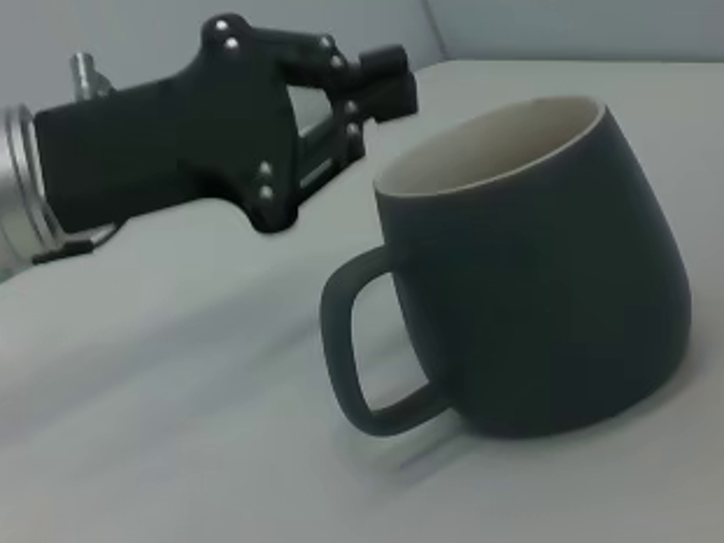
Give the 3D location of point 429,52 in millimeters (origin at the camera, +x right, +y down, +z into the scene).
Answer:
(49, -157, 1004)

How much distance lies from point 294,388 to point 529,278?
15.0 centimetres

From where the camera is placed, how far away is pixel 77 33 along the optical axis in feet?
2.88

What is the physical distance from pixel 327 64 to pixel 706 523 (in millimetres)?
217

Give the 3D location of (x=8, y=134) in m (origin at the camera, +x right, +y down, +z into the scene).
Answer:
(-0.127, -0.049, 0.501)

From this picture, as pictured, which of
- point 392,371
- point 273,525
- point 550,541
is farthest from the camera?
point 392,371

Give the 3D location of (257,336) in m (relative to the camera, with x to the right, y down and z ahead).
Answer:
(-0.047, 0.029, 0.630)

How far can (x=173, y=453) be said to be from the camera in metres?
0.55

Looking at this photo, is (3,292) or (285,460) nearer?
(285,460)

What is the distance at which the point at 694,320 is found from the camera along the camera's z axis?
49.9 cm

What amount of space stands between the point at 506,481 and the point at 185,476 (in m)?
0.14

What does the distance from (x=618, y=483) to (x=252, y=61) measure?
19.6 centimetres

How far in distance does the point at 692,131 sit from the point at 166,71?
1.229 feet

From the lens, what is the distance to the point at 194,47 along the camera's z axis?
3.011ft

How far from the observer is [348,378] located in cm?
48.6

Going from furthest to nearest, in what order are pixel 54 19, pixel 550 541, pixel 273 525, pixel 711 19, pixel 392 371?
pixel 54 19 → pixel 711 19 → pixel 392 371 → pixel 273 525 → pixel 550 541

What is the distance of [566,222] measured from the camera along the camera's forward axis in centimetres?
44.3

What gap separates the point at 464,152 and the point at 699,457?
0.14 meters

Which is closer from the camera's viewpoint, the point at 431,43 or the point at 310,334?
the point at 310,334

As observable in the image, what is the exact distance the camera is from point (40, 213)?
1.639 ft

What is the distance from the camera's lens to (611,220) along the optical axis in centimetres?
45.1

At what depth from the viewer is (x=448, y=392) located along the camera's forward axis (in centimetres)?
48.1

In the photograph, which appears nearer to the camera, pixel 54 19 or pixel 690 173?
pixel 690 173
